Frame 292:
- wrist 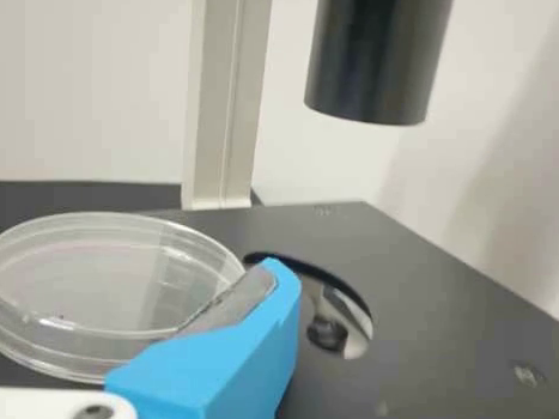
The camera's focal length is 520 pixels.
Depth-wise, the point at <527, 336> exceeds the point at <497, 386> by 0.030 m.
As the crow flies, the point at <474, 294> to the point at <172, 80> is 0.653 m.
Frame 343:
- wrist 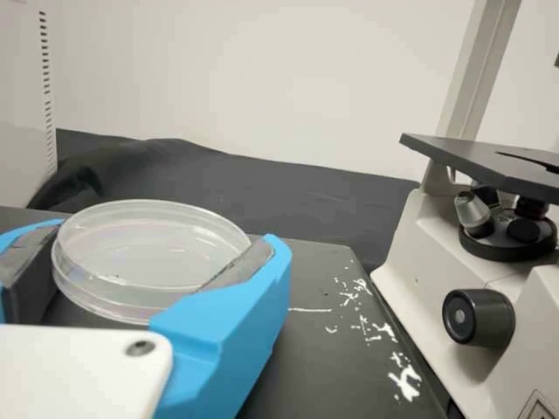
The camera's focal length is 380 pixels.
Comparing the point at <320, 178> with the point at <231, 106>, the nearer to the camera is the point at <320, 178>.
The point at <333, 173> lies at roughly 0.718 m from the camera.
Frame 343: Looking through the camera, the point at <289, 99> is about 0.938 m away.
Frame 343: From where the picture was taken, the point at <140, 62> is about 0.923 m away.
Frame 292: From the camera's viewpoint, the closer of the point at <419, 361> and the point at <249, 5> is the point at <419, 361>.
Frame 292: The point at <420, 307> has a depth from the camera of 0.217 m.
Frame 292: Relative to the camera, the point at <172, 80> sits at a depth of 0.791 m.
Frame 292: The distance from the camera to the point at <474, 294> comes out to 0.232 m.
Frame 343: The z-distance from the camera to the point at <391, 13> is 0.848 m.
